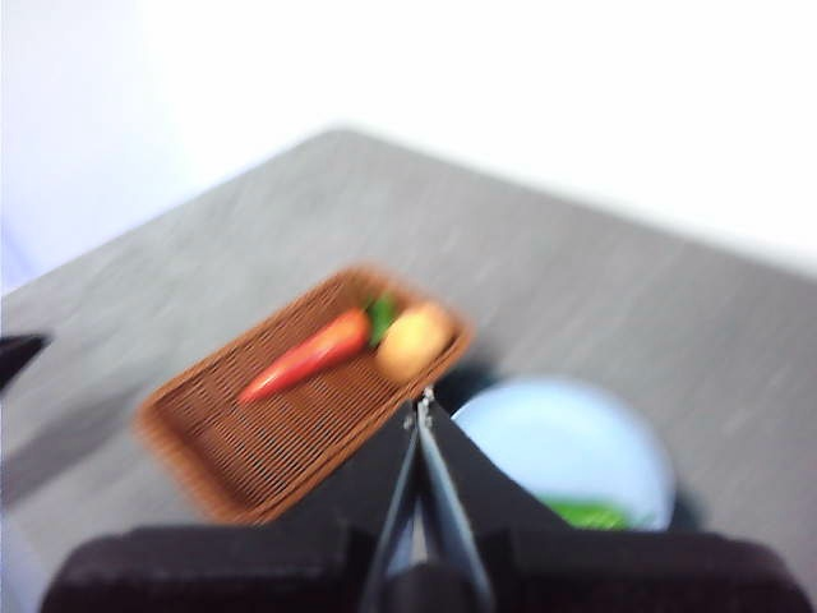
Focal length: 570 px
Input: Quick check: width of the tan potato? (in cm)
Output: Approximately 5.1 centimetres.
